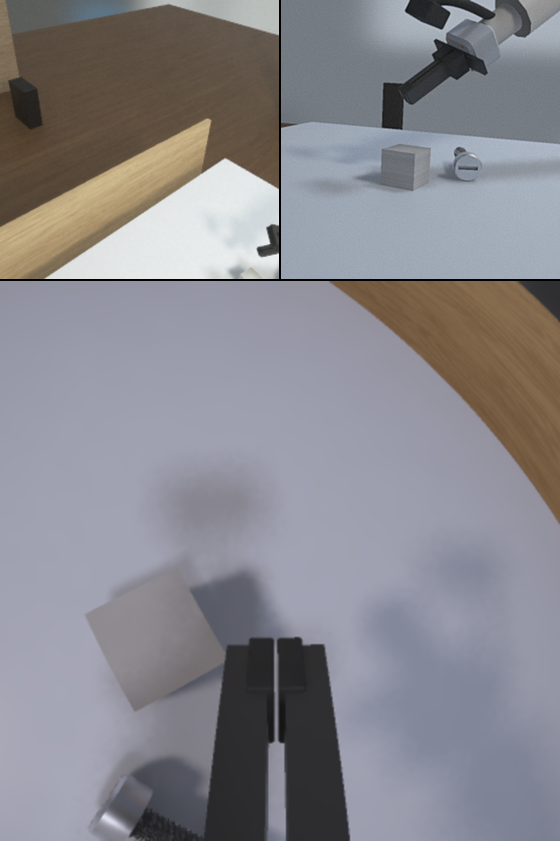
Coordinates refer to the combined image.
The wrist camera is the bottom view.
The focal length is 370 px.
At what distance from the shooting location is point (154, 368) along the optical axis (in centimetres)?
24.4

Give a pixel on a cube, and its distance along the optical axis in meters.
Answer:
(155,639), 0.143 meters

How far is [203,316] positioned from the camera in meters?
0.280

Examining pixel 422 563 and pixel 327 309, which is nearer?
pixel 422 563

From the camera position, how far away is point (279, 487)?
0.239m

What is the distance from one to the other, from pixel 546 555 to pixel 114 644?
39.1cm

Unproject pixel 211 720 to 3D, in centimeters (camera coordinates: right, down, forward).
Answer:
(-3.6, 8.5, 18.0)

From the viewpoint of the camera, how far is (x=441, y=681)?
22.8cm

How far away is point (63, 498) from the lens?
0.193 metres

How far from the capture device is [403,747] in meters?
0.205

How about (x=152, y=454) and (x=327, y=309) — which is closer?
(x=152, y=454)

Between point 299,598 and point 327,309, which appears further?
point 327,309

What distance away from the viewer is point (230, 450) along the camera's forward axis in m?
0.238

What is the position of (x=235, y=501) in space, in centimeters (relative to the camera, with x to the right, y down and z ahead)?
(-2.8, -3.7, 22.6)

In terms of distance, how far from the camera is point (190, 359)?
10.11 inches

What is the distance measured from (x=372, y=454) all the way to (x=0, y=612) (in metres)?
0.281

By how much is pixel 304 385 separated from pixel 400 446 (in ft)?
0.315

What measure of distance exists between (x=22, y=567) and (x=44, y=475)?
0.061 meters
